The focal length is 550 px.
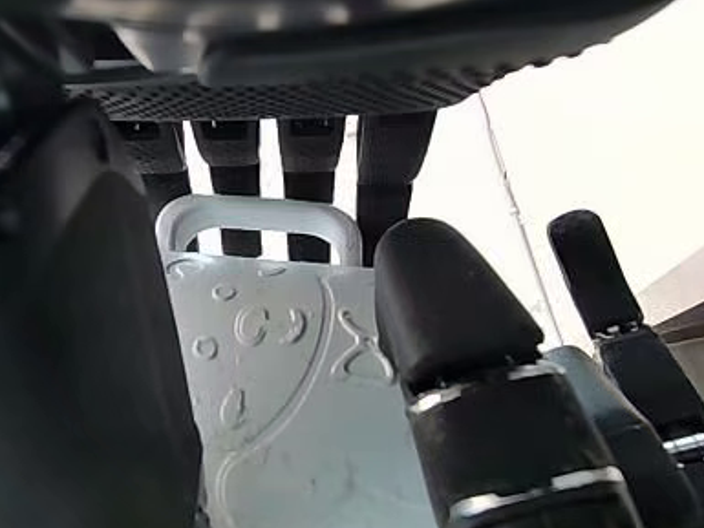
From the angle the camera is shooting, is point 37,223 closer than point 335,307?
Yes

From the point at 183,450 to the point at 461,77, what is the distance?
0.058 metres

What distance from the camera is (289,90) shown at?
0.073 m

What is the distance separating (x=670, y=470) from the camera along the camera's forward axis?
110 mm

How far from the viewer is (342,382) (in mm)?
98

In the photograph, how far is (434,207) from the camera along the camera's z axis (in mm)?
762

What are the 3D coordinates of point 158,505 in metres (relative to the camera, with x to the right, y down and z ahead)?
(-0.023, 0.029, 0.063)

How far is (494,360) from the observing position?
0.235ft

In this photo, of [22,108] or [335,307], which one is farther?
[335,307]

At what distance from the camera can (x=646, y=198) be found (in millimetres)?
319

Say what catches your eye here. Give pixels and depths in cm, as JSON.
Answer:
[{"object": "cup", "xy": [298, 437], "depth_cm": 9.6}]

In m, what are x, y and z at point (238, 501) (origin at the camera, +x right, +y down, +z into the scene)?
(-0.020, 0.041, 0.093)

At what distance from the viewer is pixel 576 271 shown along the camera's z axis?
174mm

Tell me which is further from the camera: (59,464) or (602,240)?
(602,240)

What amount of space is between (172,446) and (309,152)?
0.288 feet

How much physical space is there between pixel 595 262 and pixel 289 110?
0.124 meters

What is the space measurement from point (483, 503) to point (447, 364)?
0.017m

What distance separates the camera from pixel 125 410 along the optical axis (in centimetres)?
5.9
